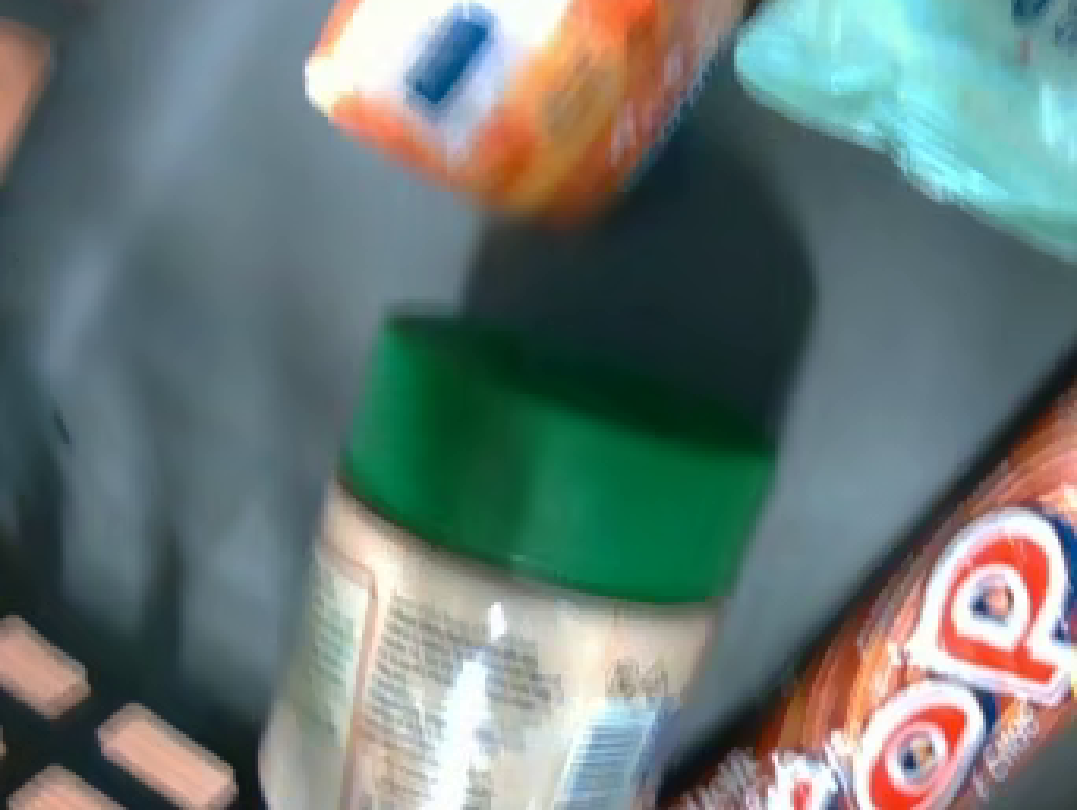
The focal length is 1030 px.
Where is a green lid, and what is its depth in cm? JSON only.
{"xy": [552, 468], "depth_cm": 13.4}
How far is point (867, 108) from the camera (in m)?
0.166
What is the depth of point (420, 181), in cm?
18.9
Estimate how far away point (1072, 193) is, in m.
0.158
